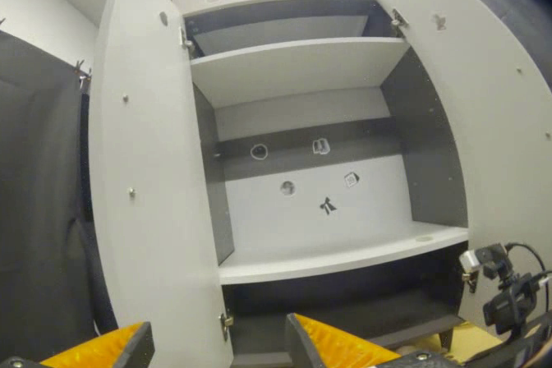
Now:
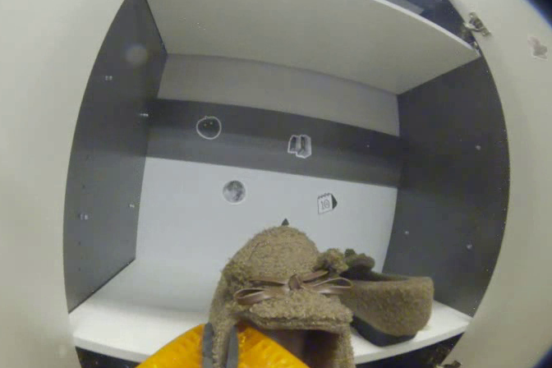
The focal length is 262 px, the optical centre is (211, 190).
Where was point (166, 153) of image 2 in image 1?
[237, 175]
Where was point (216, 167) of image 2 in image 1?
[271, 176]
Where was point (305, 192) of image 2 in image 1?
[334, 176]
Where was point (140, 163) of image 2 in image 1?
[223, 186]
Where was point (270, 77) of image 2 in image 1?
[286, 105]
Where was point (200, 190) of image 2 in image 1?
[265, 193]
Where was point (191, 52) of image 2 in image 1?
[228, 102]
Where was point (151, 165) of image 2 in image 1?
[229, 186]
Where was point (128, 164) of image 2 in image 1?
[216, 189]
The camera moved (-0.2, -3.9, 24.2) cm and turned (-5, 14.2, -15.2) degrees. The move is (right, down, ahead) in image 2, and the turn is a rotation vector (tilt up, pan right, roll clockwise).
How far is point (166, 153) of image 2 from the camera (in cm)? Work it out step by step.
Same point in image 1: (237, 175)
Lens distortion: too large to triangulate
Depth ≈ 47.3 cm
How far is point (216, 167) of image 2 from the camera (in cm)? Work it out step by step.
Same point in image 1: (271, 176)
Lens distortion: small
Corrected for the turn = (271, 176) rotated by (5, -14.2, 15.2) degrees = (210, 161)
Shift in x = 210 − 216 = -6 px, too small to triangulate
Depth ≈ 47.1 cm
